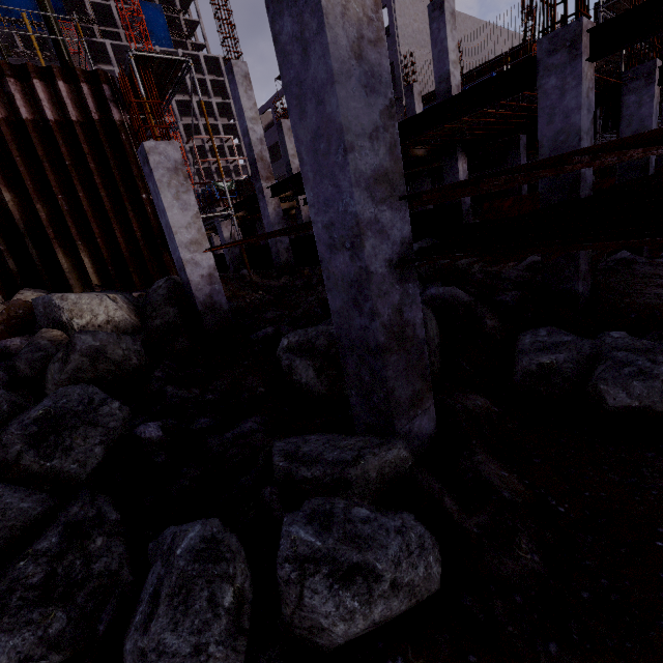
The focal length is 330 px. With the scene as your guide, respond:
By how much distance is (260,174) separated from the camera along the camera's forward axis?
489 inches

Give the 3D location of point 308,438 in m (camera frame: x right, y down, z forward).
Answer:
(-0.22, 1.02, 3.15)

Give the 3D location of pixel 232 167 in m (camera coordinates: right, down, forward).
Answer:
(-21.00, -34.86, 70.38)

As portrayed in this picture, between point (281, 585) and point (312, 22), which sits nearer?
point (281, 585)

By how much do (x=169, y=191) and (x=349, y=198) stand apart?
5.06 meters

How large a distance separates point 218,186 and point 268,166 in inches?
1023

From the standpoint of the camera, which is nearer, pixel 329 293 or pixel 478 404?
pixel 329 293

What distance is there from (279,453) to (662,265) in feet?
29.9

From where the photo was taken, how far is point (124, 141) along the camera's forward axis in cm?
947

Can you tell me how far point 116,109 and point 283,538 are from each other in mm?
11982

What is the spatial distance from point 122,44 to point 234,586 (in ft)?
272

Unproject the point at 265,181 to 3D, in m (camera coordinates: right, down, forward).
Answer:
(-2.50, -5.68, 12.58)

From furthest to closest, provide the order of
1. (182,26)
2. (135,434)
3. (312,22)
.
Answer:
(182,26) → (135,434) → (312,22)

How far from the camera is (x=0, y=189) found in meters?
8.05

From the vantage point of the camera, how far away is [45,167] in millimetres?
8492

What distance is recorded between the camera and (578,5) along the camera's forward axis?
15.6 feet

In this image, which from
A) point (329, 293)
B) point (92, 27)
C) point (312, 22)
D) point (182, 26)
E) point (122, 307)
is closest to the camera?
point (312, 22)

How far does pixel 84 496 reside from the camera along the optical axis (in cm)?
280

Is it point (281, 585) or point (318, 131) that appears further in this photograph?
point (318, 131)

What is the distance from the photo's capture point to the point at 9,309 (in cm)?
712

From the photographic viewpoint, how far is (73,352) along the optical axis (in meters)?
4.57

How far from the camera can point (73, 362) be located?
4602mm

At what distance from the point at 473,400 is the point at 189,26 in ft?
314
